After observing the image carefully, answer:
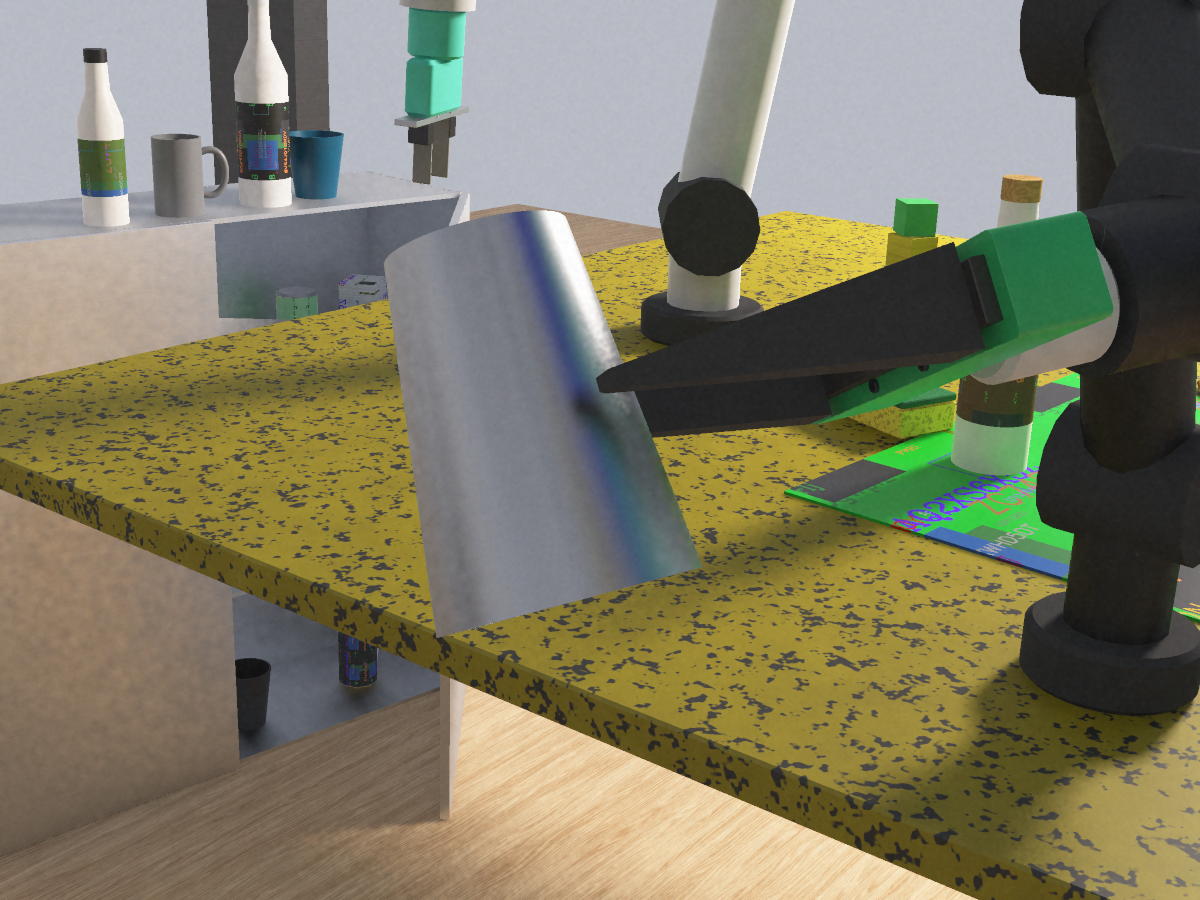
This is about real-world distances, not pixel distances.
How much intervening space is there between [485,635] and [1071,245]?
1.770 ft

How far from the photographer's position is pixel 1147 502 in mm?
818

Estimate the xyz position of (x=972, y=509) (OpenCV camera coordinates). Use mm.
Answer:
(278, 44, 1150)

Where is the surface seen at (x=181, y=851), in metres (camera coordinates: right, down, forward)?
(-0.599, 0.575, 2.210)

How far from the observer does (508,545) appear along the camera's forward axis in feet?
1.415

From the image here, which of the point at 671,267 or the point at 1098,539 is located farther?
the point at 671,267

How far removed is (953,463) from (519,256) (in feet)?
2.827

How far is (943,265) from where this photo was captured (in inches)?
17.94

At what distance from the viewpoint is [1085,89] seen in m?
0.726

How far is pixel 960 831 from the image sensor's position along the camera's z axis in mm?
738

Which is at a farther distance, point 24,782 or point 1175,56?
point 24,782

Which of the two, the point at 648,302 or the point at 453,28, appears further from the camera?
the point at 648,302

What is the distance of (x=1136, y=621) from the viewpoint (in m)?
0.856

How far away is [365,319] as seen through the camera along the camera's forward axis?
1.646 m

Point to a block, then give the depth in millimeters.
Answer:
(915, 217), 1622 millimeters

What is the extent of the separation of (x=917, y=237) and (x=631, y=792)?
112.1 centimetres

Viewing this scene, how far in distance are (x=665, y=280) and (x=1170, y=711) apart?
1.104 meters

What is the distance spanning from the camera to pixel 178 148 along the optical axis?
2136mm
